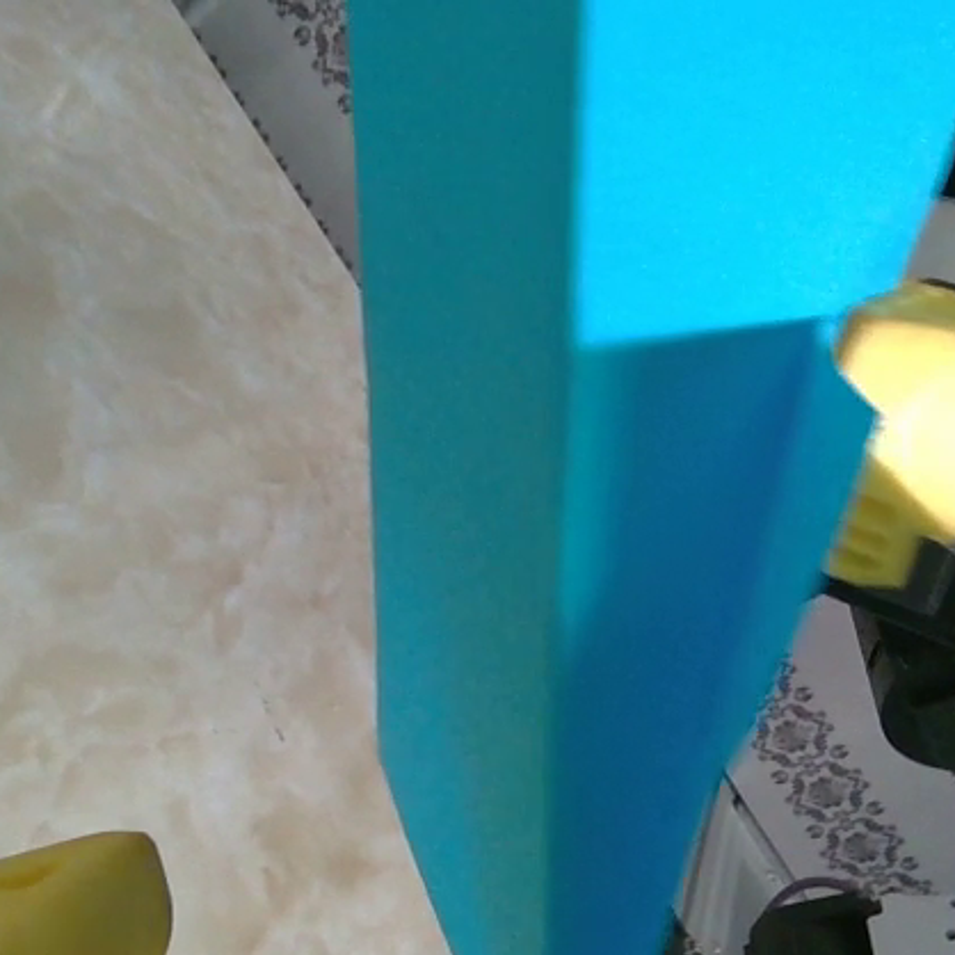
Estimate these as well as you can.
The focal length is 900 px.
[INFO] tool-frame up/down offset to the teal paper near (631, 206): 65 millimetres up
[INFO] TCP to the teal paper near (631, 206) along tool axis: 11 millimetres
